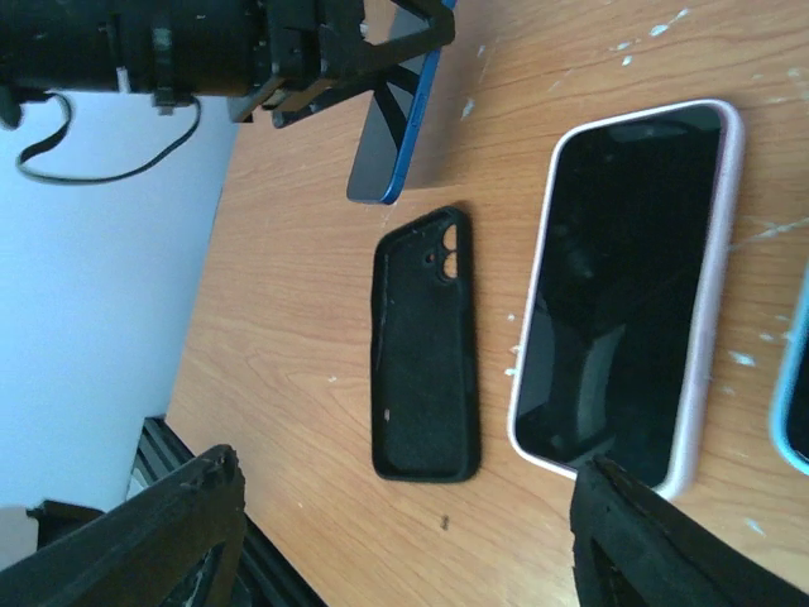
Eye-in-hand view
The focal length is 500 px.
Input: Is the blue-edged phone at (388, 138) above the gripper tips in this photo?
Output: Yes.
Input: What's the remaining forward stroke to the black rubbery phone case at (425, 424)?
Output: Something like 139 mm.
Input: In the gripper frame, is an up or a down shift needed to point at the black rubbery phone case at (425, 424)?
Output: For pointing at the black rubbery phone case at (425, 424), the required vertical shift in the end effector's frame is down.
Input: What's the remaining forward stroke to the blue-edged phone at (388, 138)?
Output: Something like 232 mm.
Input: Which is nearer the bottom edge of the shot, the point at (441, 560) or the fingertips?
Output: The point at (441, 560) is nearer the bottom of the shot than the fingertips.
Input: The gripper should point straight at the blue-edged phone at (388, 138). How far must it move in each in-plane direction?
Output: Shift it 14 mm to the left and 23 mm up.
